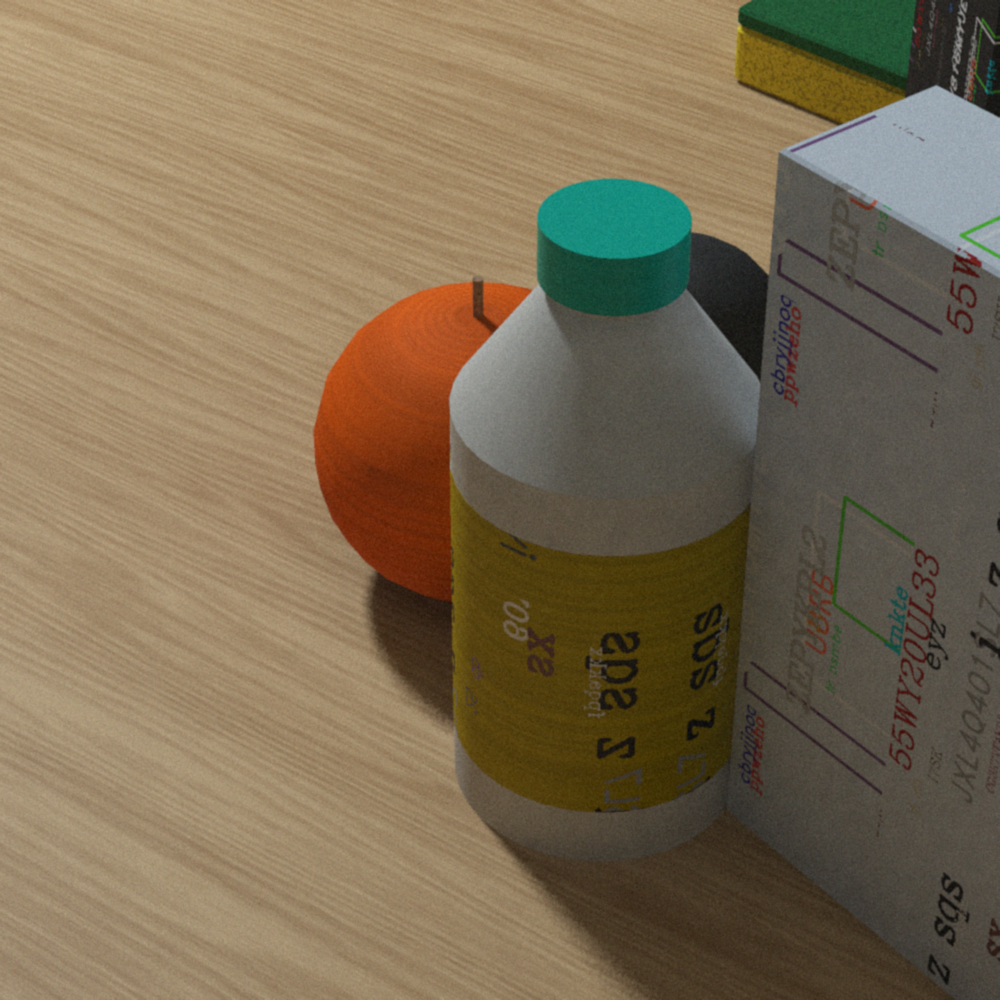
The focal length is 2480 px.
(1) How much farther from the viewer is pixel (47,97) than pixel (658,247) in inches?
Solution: 13.6 inches.
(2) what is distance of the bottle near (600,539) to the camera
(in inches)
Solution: 19.2 inches.
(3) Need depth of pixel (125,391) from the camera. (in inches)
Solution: 26.9 inches.
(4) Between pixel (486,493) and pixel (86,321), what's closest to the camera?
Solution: Pixel (486,493).
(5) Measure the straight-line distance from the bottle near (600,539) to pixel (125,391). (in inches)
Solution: 9.2 inches.
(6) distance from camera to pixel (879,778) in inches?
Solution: 19.8 inches.
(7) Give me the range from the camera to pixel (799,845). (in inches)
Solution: 21.1 inches.
